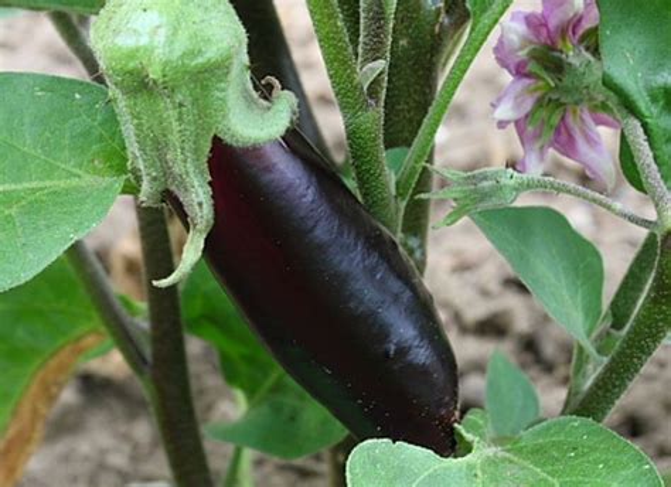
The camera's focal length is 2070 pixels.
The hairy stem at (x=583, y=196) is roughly 0.3 cm across.
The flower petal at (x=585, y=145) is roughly 1.3 cm across.
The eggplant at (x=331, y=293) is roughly 4.8 cm across.
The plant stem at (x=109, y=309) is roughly 0.9 cm across.
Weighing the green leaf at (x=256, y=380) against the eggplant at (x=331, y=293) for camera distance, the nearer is the eggplant.
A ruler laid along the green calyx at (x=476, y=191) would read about 2.9 cm.
